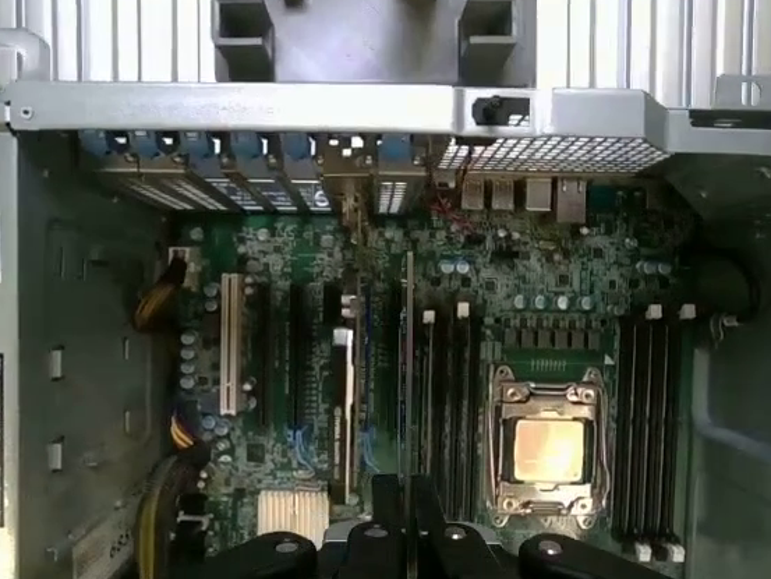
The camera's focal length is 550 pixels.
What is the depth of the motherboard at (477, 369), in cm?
34.5
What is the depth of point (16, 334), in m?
0.199
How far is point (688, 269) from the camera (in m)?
0.340
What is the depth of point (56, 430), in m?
0.225
